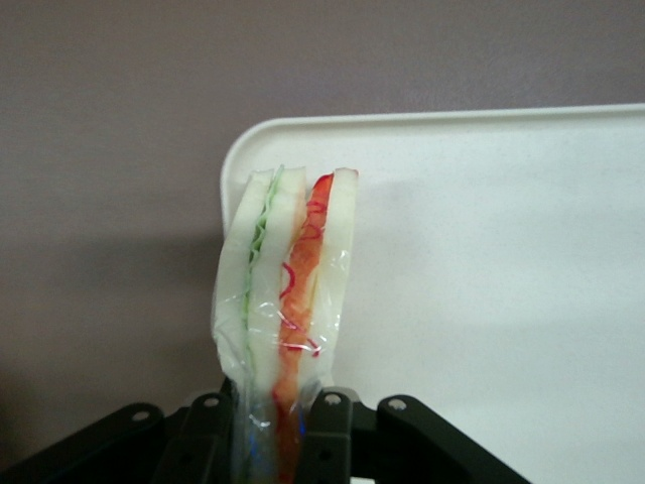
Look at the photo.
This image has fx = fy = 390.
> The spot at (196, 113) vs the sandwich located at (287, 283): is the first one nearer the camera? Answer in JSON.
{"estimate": false}
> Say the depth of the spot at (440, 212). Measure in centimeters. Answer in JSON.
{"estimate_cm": 21.6}
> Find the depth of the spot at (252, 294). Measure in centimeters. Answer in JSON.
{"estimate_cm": 14.9}
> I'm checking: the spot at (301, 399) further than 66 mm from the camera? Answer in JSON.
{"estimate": true}
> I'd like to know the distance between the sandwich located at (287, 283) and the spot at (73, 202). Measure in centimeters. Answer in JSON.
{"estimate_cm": 15.3}
